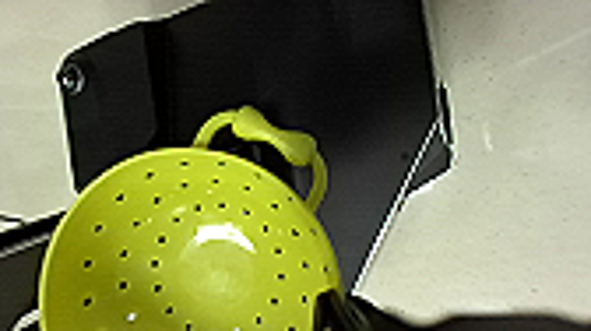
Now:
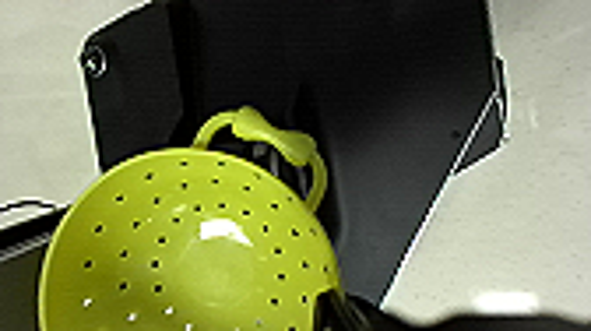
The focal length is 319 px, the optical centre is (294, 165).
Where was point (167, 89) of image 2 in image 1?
[141, 107]
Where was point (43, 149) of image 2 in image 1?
[19, 162]
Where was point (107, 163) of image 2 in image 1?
[80, 179]
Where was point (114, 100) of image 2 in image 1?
[89, 115]
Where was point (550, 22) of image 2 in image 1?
[500, 54]
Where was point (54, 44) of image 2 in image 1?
[35, 57]
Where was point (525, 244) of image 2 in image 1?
[485, 259]
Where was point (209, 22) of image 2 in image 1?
[184, 45]
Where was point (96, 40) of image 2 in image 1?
[76, 58]
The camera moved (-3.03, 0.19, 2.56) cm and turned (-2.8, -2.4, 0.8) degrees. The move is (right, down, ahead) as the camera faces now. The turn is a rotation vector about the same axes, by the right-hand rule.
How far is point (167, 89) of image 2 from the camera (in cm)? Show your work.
In image 1: (141, 107)
Lens distortion: small
With the camera's turn undone = (141, 107) rotated by (2.8, 2.4, -0.8) degrees = (155, 94)
Disparity in x = 155 − 167 = -12 px
Pixels from centre = 155 − 294 = -139 px
Depth = (focal length × move right − pixels from centre × move ahead) / disparity = (319 × (-3.03) − (-139) × 2.56) / (-12) = (-966.57 − (-355.84)) / (-12) = -610.73 / (-12) = 50.9 cm
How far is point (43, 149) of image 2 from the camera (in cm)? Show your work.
In image 1: (19, 162)
Lens distortion: small
With the camera's turn undone = (19, 162) rotated by (2.8, 2.4, -0.8) degrees = (41, 150)
Disparity in x = 41 − 43 = -2 px, too small to triangulate
Depth by eye ≈ 114.3 cm
